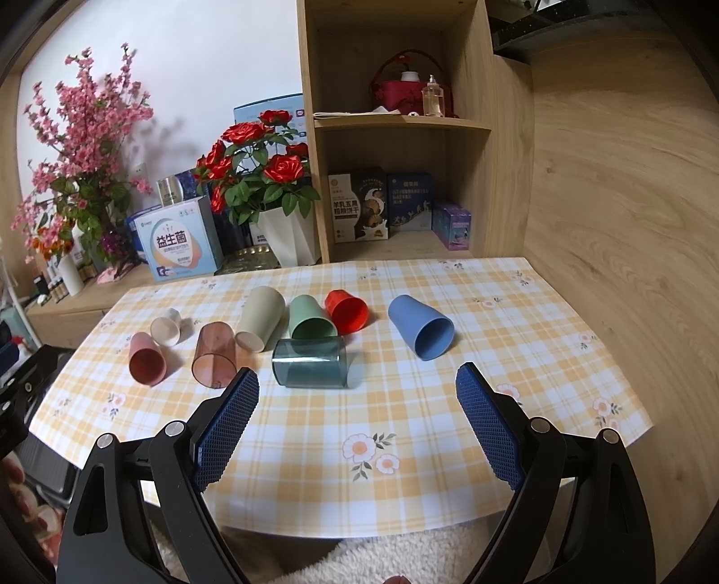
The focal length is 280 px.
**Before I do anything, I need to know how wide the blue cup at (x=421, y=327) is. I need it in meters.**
~0.064 meters

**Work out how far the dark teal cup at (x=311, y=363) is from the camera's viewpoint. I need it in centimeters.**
~34.3 centimeters

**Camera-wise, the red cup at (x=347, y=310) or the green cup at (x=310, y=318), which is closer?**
the green cup

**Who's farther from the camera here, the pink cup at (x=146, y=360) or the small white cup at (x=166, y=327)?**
the small white cup

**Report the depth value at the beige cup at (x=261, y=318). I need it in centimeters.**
~43.7 centimeters

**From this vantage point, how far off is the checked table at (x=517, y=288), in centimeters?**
~55.4 centimeters

